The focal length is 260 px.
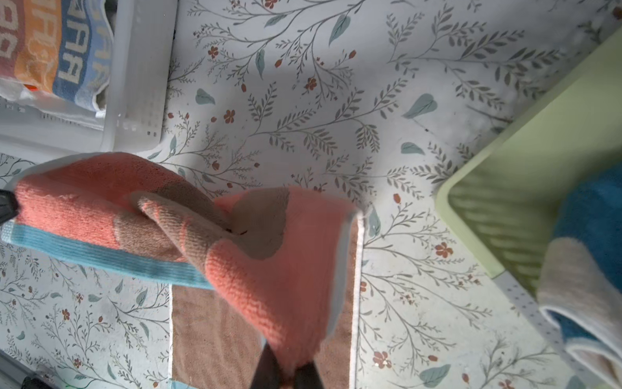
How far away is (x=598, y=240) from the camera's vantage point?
0.189 meters

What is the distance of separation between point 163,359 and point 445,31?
50.8cm

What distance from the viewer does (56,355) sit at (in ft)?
1.353

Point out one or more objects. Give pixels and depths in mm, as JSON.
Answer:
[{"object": "white plastic basket", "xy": [136, 55], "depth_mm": 271}, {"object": "orange-blue lettered towel", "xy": [34, 42], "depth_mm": 314}]

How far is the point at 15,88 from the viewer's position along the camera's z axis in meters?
0.337

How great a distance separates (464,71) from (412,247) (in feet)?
0.540

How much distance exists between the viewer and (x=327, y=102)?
29.8cm

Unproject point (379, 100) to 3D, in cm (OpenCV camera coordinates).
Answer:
(6.9, -9.1, 28.5)

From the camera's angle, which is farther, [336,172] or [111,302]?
[111,302]

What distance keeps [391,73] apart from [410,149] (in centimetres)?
7.5

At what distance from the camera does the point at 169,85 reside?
0.350m

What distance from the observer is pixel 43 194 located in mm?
150

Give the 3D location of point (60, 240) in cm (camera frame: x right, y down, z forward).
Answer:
(-15.8, 2.7, 15.2)

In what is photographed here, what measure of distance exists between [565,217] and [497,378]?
15.6 centimetres

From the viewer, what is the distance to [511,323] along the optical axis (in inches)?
10.15

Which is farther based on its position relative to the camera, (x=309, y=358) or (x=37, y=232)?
(x=37, y=232)

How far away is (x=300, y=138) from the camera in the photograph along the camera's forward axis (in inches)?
12.05

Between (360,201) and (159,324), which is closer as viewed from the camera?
(360,201)
